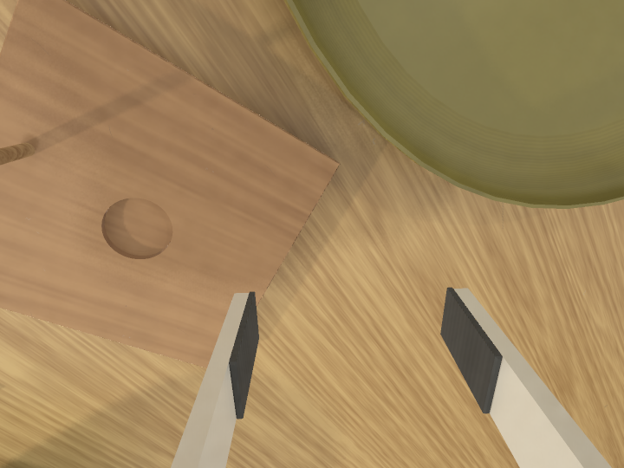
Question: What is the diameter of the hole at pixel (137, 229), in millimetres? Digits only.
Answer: 23

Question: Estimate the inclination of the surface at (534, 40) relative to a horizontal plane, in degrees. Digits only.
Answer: 0

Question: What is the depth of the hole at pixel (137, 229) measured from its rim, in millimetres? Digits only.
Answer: 3

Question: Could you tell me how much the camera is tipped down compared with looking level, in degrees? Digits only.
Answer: 66

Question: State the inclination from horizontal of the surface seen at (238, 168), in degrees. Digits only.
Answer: 0

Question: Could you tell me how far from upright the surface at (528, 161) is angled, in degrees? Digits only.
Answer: 65

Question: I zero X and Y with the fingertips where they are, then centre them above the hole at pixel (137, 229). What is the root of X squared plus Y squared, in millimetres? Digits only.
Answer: 64

